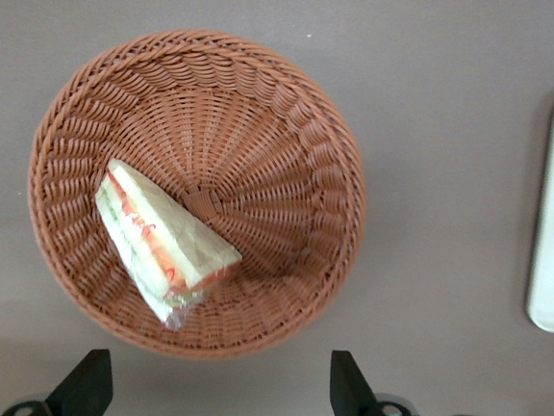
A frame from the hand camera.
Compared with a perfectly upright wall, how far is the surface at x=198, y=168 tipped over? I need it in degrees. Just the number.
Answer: 85
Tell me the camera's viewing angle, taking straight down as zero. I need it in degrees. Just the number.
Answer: 15
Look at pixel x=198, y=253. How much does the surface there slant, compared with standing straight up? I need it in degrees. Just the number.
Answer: 2
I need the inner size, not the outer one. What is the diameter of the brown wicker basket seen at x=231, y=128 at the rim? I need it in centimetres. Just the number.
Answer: 27.5
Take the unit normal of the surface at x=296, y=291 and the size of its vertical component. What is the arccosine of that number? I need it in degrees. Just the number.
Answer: 59
